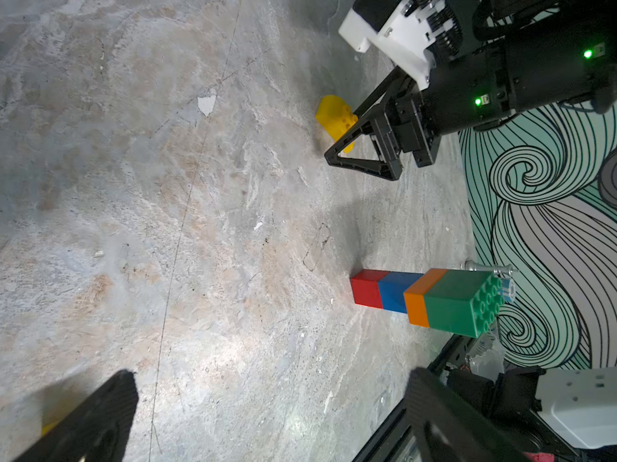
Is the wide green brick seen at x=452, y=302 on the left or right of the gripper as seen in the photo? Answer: right
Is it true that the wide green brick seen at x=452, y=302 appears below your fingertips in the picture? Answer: no
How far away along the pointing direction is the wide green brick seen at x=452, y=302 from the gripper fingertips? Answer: 122 mm
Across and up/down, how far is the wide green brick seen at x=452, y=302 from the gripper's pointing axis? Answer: right: 159 mm; down: 79 mm
